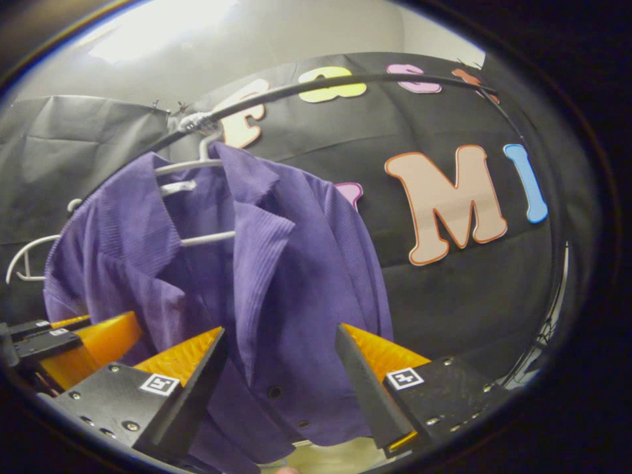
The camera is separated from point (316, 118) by 55.8 centimeters.
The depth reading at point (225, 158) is 20.3 centimeters.
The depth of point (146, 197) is 14.5 centimeters.
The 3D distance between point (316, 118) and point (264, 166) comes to 47.2 centimeters.
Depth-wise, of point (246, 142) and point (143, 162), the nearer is point (143, 162).
